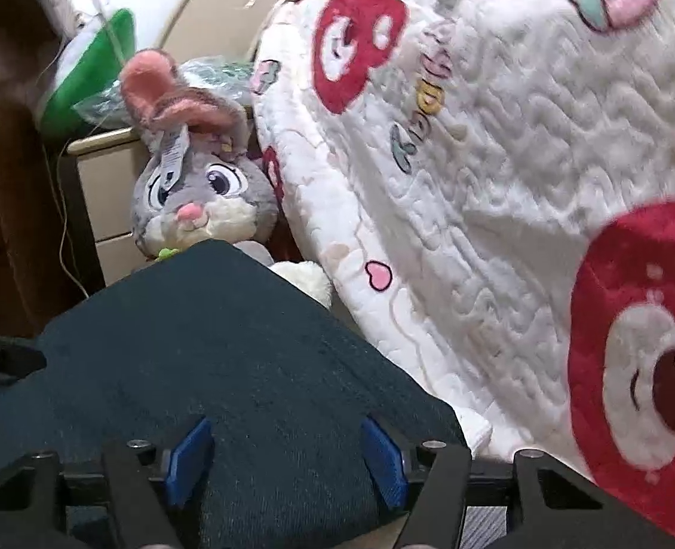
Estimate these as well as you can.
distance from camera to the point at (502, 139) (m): 0.308
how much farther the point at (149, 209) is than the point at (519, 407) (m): 0.196
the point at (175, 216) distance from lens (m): 0.507
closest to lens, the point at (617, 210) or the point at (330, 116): point at (617, 210)
